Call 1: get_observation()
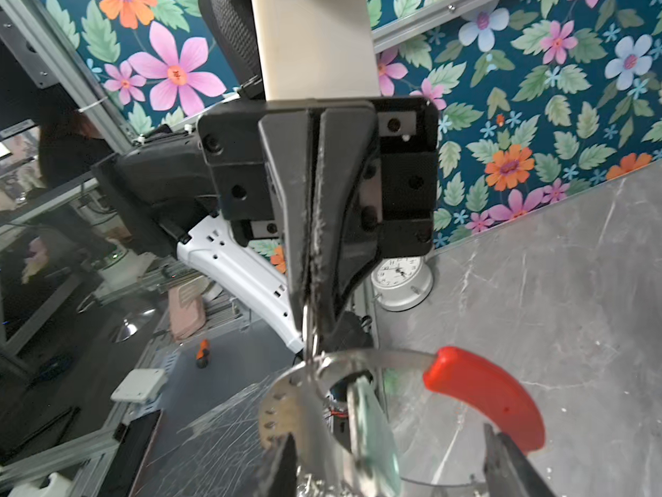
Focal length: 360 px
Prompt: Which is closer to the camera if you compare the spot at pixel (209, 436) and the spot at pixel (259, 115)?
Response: spot at pixel (259, 115)

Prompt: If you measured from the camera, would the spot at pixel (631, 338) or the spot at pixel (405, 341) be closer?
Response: spot at pixel (631, 338)

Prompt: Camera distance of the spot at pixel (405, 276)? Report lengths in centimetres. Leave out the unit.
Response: 64.1

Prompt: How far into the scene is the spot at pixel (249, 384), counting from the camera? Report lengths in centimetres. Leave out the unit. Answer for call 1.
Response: 68.6

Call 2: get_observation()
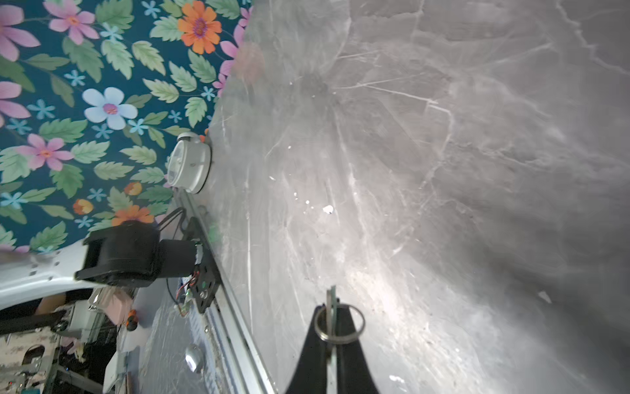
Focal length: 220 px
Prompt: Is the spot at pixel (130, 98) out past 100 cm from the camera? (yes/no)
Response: No.

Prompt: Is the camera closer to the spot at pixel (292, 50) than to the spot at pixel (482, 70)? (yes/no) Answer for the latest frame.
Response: No.

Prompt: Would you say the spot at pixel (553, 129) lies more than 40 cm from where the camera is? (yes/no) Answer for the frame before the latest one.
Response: Yes.

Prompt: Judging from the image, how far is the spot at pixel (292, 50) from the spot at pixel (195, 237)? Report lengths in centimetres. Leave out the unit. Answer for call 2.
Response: 38.5

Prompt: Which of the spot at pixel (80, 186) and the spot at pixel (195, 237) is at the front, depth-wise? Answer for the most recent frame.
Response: spot at pixel (195, 237)

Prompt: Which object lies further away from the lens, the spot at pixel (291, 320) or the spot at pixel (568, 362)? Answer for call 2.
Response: spot at pixel (291, 320)

